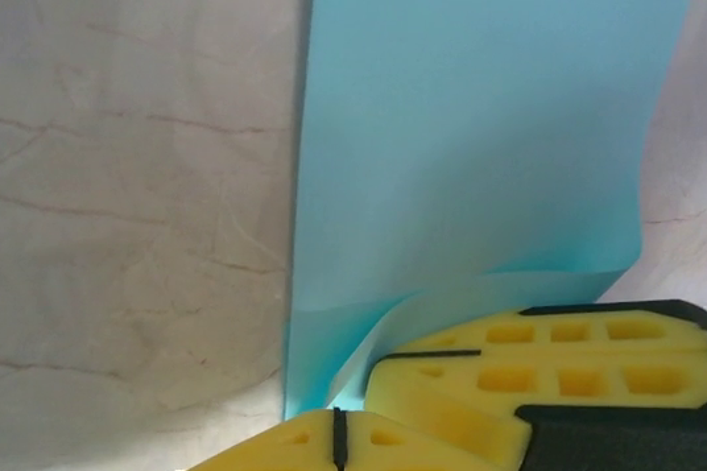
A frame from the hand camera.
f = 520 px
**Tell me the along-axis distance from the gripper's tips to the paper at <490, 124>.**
~0.034 meters

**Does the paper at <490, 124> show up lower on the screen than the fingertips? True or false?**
false

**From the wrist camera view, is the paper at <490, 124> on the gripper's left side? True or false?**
false

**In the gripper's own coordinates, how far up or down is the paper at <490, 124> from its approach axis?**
up by 0.049 meters

